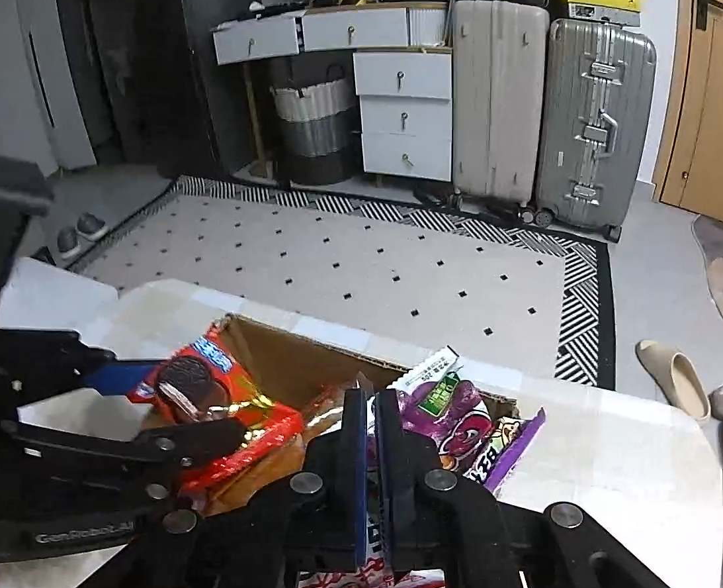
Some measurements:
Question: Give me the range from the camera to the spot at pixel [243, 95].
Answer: Depth: 1826 mm.

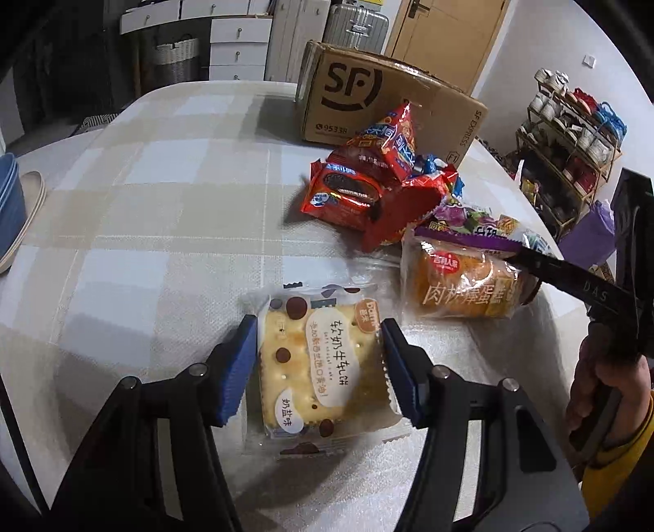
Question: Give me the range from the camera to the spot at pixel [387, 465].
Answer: Depth: 107 mm.

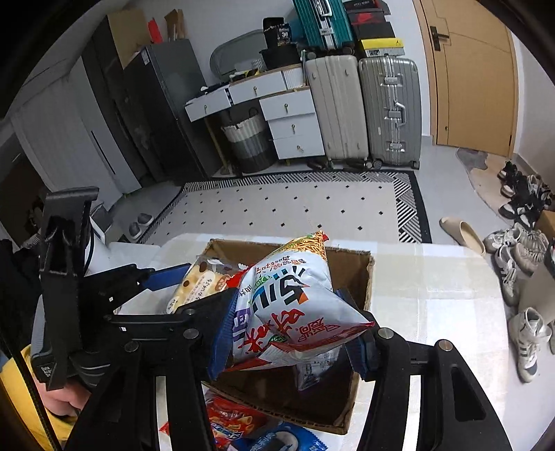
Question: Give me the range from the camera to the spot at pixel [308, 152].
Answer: Depth: 1601 mm.

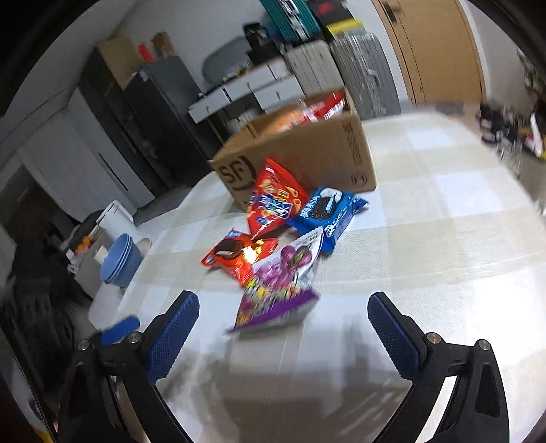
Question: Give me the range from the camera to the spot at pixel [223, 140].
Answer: Depth: 1946 mm.

